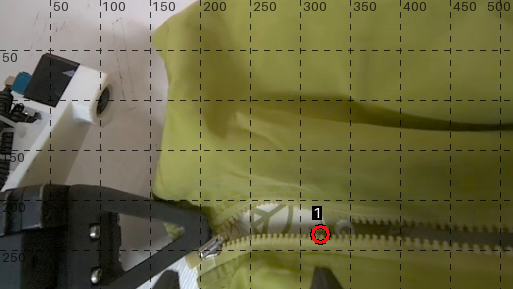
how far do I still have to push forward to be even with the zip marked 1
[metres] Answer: 0.060
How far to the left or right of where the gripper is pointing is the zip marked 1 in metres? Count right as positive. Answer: 0.042
